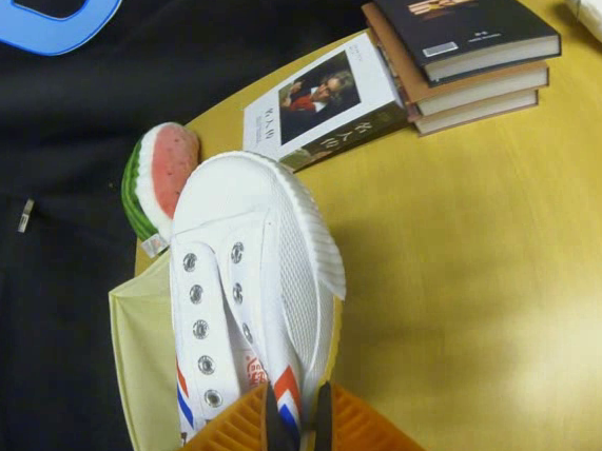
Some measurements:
the pale beige storage box near (139,364) range from camera (cm) = 39
the wooden table near (545,279) depth from viewpoint (cm) = 28
closer to camera (the portrait cover near (319,102) vs the watermelon-slice plush near (162,174)) = portrait cover
